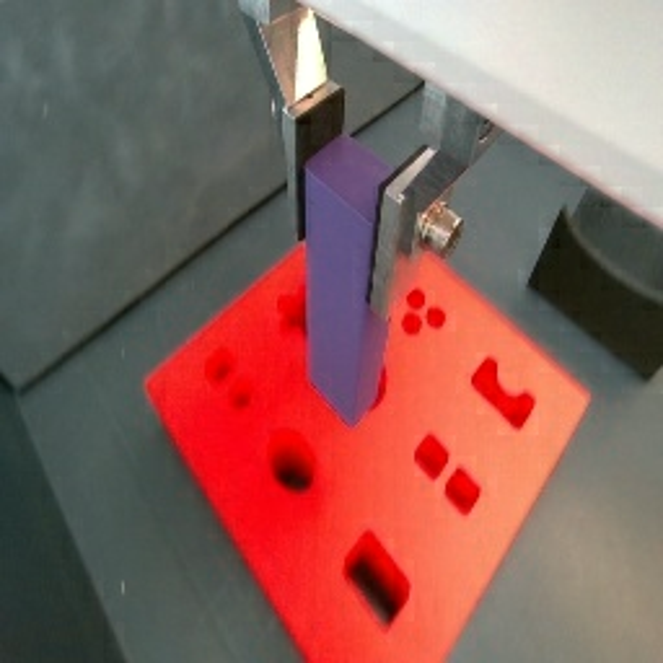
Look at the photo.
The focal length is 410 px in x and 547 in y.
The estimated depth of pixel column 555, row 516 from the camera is 29.8 centimetres.
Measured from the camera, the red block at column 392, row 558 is 23.7 centimetres away.
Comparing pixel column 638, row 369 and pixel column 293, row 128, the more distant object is pixel column 638, row 369.
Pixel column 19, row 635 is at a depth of 19.9 centimetres.
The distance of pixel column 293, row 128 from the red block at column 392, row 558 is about 19.0 centimetres.
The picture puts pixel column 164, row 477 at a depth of 30.8 centimetres.
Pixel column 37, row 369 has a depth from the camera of 34.0 centimetres.
